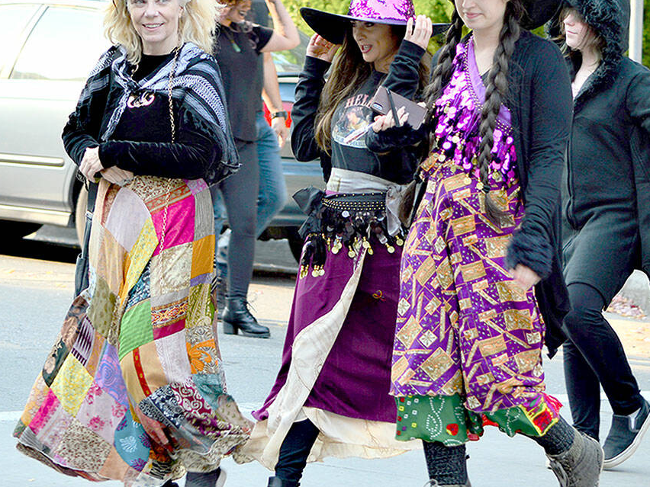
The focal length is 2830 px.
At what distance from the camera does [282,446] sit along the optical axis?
28.6 feet

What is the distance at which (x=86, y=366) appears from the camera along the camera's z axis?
867 cm

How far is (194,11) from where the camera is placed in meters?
9.12

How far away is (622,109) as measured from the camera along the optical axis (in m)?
10.6

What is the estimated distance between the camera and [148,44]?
8955mm

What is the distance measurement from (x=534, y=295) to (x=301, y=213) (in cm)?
1057

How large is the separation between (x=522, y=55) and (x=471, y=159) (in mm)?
351

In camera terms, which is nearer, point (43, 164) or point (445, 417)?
point (445, 417)

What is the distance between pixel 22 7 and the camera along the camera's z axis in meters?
19.9

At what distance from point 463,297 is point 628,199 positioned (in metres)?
2.71

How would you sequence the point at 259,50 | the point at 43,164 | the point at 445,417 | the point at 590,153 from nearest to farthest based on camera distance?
the point at 445,417
the point at 590,153
the point at 259,50
the point at 43,164

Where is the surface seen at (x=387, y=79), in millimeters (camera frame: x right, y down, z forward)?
(185, -489, 8423)

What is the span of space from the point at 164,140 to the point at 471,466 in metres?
2.48

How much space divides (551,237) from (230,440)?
1306 millimetres

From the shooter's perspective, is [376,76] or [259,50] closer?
[376,76]

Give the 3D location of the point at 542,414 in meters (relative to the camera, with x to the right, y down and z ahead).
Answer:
(0.63, 0.50, 8.20)

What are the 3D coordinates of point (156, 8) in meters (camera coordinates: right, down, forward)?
(-0.53, -0.74, 8.83)

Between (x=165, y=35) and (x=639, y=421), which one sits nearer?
(x=165, y=35)

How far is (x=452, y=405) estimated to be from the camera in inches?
321

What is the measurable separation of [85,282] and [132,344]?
42 centimetres

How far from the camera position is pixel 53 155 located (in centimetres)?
1872

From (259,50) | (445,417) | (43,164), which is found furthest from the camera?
(43,164)

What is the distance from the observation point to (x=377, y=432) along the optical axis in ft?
28.9
